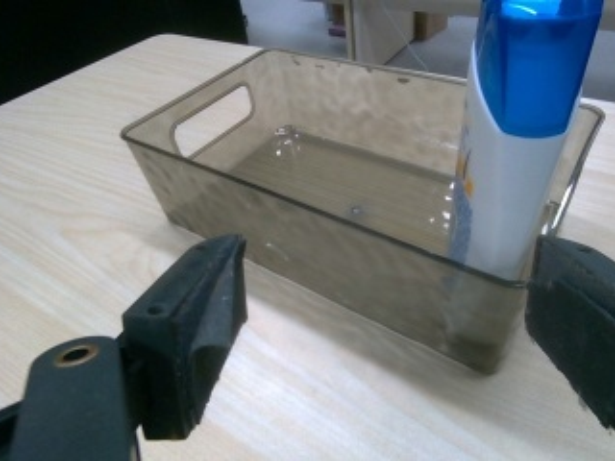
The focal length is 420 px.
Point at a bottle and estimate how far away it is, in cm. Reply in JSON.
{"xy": [529, 52], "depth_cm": 11.7}
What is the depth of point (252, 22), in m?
2.54
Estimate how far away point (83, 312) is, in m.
0.27
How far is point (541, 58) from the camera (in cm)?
11.7
